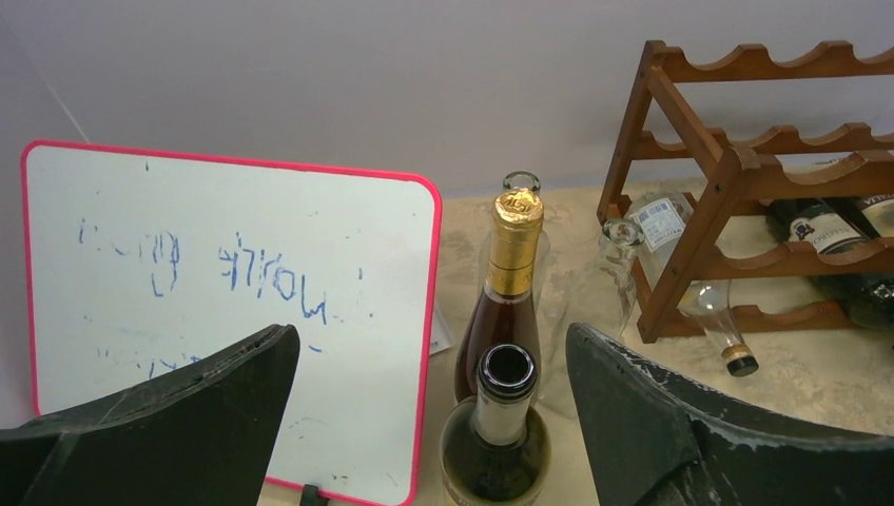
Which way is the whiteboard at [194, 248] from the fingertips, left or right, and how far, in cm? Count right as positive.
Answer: -22.7
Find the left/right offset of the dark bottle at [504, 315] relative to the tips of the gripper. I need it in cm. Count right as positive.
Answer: 4.1
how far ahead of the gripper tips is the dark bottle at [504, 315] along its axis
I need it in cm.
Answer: 9.1
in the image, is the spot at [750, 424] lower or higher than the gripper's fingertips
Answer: lower
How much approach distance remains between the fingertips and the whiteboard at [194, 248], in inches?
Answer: 7.9
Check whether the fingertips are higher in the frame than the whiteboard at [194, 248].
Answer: no
